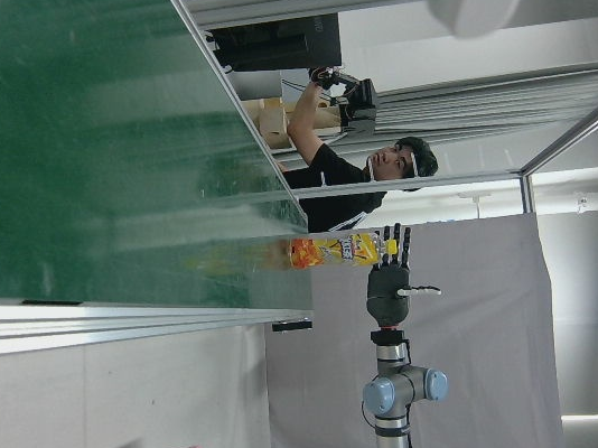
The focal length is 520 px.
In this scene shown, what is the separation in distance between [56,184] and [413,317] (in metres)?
1.593

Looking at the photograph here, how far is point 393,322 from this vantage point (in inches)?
52.89

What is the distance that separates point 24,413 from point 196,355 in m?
0.538

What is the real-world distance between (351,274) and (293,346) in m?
0.310

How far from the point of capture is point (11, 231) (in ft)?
0.650

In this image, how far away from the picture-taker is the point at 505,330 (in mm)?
1669

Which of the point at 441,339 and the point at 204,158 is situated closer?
the point at 204,158

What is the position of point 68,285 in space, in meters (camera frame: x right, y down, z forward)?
(-0.106, 0.028, 0.236)

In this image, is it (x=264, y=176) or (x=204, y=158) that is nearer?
(x=204, y=158)

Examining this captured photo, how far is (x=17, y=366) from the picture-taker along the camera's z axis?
49.9cm

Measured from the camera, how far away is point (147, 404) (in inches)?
30.82

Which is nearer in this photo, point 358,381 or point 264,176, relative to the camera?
point 264,176

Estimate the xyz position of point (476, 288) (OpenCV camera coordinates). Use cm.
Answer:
(58.4, 21.2, 170.8)

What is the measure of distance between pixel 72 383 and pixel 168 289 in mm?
315

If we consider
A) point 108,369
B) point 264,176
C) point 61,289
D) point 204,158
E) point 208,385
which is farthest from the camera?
point 208,385

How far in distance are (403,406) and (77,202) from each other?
1.116m

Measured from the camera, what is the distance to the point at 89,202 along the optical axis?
257 millimetres

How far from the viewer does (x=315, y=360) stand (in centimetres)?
171.1

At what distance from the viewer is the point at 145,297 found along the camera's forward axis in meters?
0.320

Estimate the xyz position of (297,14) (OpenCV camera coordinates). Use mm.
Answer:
(-2, -277, 689)

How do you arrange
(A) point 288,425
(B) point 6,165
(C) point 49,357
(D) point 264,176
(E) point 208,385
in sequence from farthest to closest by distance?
(A) point 288,425, (E) point 208,385, (D) point 264,176, (C) point 49,357, (B) point 6,165

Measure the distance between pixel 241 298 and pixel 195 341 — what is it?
1.513 feet

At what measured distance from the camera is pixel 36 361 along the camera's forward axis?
1.736ft
